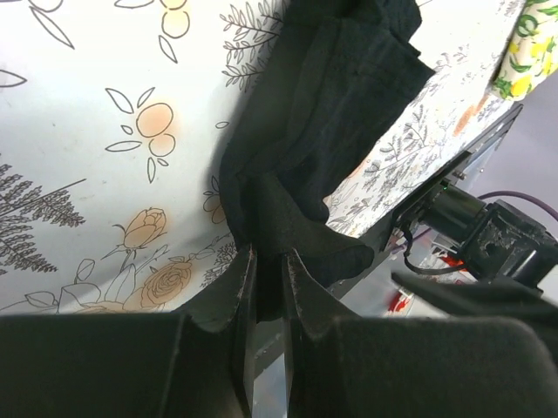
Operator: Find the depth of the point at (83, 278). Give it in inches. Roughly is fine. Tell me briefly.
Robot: The estimated depth of the point at (83, 278) from the camera is 5 in.
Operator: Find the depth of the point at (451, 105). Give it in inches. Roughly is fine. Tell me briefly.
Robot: The estimated depth of the point at (451, 105) from the camera is 12 in.
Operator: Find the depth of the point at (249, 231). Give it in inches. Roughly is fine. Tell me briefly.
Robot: The estimated depth of the point at (249, 231) from the camera is 6 in.
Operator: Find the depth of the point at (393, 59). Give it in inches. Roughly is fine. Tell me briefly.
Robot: The estimated depth of the point at (393, 59) from the camera is 6 in.
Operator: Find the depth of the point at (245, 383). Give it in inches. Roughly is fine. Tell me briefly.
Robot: The estimated depth of the point at (245, 383) from the camera is 3 in.
